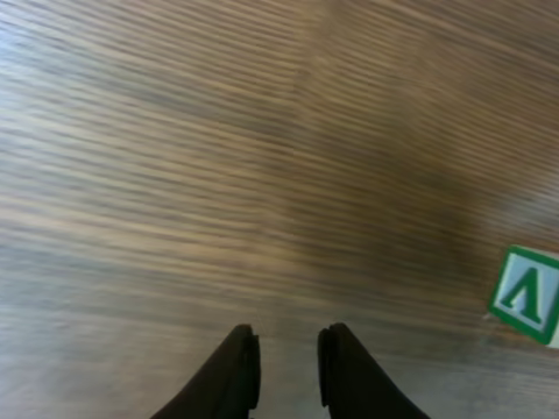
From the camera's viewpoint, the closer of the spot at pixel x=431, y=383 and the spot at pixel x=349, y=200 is the spot at pixel x=349, y=200.
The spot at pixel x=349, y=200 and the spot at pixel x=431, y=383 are 3.5in apart.
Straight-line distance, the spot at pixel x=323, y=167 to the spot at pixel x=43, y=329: 4.1in.
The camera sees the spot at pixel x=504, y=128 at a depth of 5.5in.
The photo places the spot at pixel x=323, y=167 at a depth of 5.1in.
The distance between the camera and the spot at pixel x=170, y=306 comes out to 5.0in.
